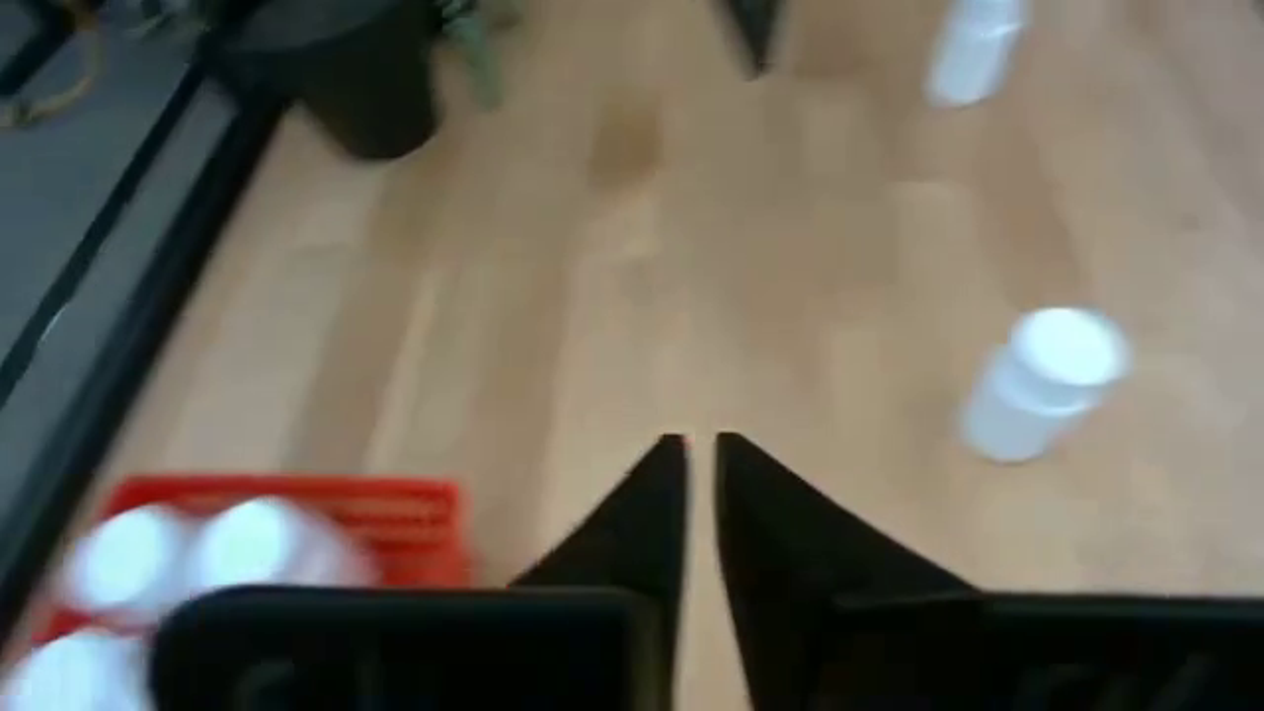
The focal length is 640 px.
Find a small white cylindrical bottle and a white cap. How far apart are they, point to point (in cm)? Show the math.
Small white cylindrical bottle: at (1047, 378), depth ≈ 23.4 cm
White cap: at (121, 579), depth ≈ 21.5 cm
Difference across the image ≈ 33.4 cm
Depth difference = 23.4 - 21.5 = 1.9 cm
Straight-line distance = √(difference across the image² + depth difference²) = √(33.4² + 1.9²) = 33.5 cm
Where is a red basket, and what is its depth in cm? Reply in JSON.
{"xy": [397, 514], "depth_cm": 26.2}
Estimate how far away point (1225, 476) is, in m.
0.274
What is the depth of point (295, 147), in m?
0.453
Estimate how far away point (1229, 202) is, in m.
0.354
